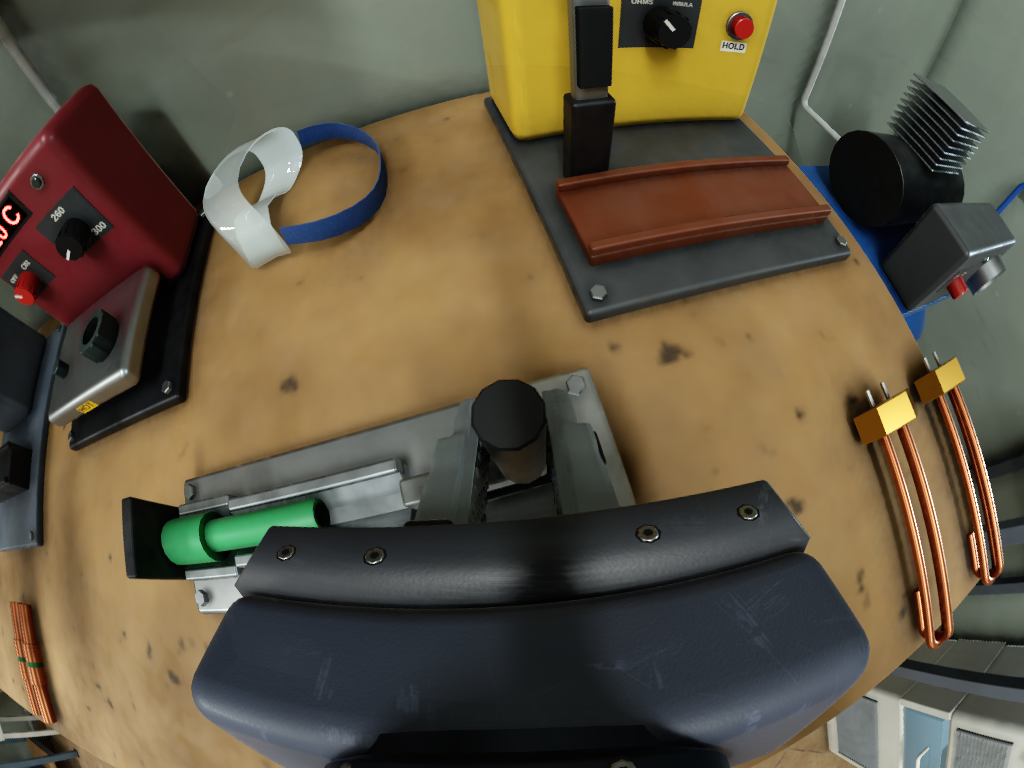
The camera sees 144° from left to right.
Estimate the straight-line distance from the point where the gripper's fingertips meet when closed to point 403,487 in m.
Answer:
0.067

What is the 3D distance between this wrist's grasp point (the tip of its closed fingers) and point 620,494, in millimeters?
83

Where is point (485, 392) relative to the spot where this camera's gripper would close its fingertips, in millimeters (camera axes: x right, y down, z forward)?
(-9, -10, -46)

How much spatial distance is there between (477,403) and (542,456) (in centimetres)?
4.3

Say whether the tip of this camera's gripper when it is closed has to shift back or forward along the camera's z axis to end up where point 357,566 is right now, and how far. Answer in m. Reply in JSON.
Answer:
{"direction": "back", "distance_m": 0.097}

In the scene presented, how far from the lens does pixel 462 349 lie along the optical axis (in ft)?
0.846

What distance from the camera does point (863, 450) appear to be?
0.680 feet

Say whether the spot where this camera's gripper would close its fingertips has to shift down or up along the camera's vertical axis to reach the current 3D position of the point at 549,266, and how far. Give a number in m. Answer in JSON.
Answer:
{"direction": "up", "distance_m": 0.095}

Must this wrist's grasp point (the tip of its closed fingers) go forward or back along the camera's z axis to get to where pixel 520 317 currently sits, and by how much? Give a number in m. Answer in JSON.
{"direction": "forward", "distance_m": 0.100}

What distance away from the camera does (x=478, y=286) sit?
0.275 meters

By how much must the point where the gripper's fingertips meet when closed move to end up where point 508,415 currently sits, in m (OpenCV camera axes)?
(-0.002, -0.004, -0.049)

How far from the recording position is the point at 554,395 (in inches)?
5.97

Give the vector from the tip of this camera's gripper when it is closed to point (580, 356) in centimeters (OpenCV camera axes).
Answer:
(4.1, -3.0, 8.6)

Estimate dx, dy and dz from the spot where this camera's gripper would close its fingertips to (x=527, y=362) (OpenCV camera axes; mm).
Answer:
(8, -26, 88)

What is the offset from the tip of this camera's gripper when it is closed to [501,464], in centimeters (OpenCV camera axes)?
(-0.5, 1.5, -2.5)

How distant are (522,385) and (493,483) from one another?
0.079 meters

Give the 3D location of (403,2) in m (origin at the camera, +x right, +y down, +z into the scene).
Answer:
(-0.106, -0.371, 0.261)

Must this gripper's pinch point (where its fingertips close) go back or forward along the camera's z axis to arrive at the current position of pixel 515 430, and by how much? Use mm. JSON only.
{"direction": "back", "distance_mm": 51}

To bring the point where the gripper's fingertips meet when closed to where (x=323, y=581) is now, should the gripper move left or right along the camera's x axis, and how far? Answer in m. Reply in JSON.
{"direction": "left", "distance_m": 0.036}

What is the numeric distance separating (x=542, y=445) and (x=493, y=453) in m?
0.018
